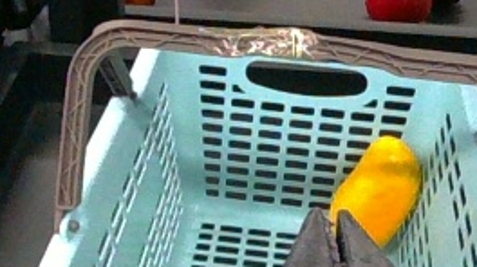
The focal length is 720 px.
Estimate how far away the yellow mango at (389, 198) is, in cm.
64.8
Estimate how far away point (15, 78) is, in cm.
82.8
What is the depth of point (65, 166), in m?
0.437
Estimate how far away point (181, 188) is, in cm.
72.2
